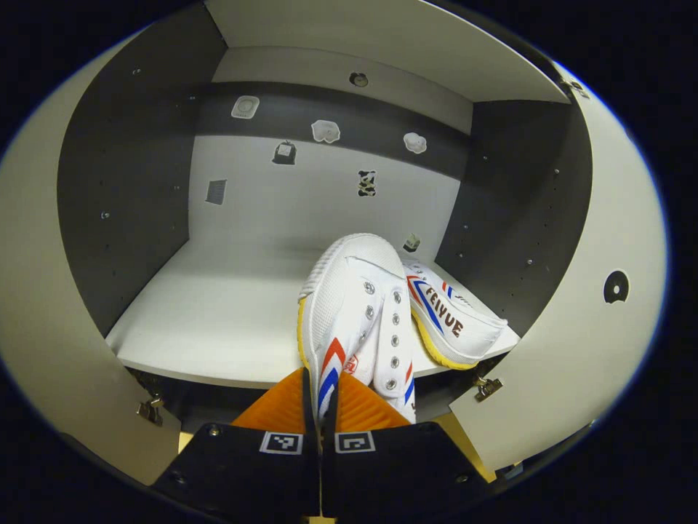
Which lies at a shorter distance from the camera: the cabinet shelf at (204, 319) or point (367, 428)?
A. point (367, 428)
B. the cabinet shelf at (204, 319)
A. point (367, 428)
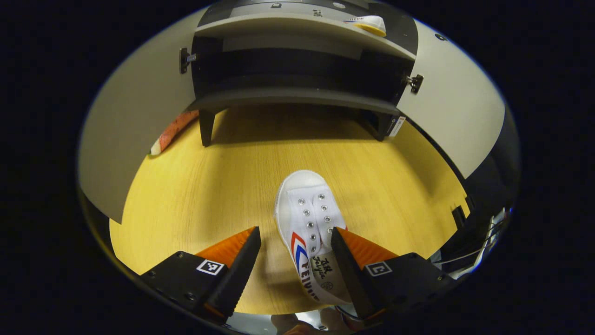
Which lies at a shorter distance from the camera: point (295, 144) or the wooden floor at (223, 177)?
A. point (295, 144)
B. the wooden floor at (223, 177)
B. the wooden floor at (223, 177)
